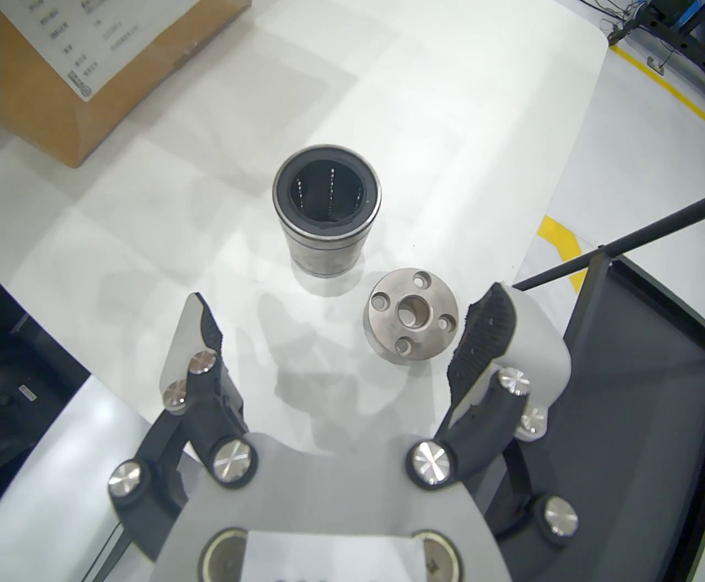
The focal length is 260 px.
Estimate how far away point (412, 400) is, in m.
0.171
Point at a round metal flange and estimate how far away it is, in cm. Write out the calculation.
Pixel: (410, 310)
Edges: (364, 321), (457, 307)
Apparent size = √((457 − 364)² + (321 − 307)²) = 94 px
Actual size ≈ 5.9 cm
Distance = focal length × actual size ÷ apparent size = 260 × 5.9 ÷ 94 = 16.3 cm
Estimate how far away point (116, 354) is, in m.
0.169
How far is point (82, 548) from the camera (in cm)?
35.5
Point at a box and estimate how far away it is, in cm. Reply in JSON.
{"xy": [74, 126], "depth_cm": 17.6}
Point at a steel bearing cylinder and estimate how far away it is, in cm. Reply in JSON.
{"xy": [326, 194], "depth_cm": 15.3}
